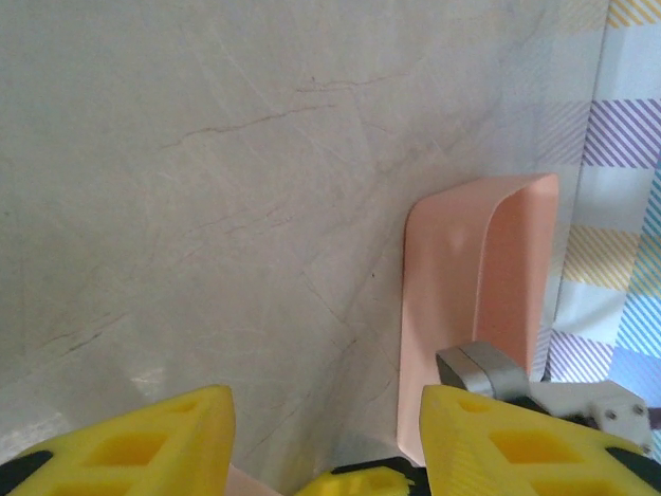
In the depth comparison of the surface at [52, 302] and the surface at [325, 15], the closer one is the surface at [52, 302].
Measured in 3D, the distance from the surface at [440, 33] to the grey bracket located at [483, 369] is 16 centimeters.
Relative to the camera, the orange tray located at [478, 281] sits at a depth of 19 centimeters.
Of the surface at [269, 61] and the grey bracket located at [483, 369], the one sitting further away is the grey bracket located at [483, 369].
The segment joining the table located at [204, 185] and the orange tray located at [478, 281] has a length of 13 centimeters.
